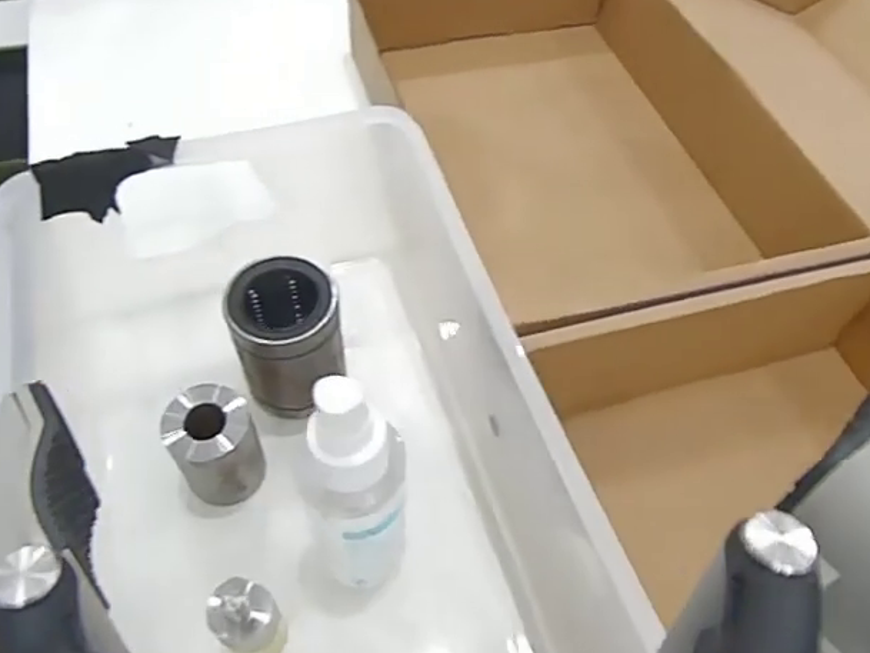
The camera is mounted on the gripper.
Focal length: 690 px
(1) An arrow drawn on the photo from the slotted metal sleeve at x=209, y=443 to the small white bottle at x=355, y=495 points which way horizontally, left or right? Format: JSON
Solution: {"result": "right"}
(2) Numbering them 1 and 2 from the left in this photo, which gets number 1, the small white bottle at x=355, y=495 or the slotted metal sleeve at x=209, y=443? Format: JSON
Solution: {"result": "the slotted metal sleeve"}
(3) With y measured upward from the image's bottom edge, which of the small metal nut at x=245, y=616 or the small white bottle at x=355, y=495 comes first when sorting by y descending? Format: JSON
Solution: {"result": "the small white bottle"}
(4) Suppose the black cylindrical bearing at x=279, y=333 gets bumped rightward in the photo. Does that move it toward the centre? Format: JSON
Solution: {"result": "yes"}
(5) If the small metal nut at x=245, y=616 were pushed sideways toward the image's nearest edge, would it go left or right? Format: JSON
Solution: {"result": "left"}
